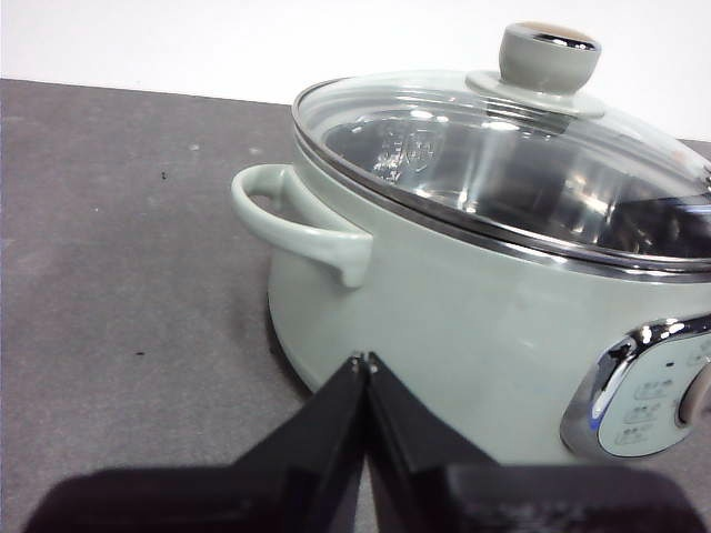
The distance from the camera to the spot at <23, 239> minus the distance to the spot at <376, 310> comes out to 0.154m.
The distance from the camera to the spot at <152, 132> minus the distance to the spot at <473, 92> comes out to 0.306m.
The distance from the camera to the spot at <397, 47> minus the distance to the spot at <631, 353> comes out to 0.564m.
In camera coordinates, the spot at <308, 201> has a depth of 0.220m.
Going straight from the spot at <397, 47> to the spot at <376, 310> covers 0.646m.
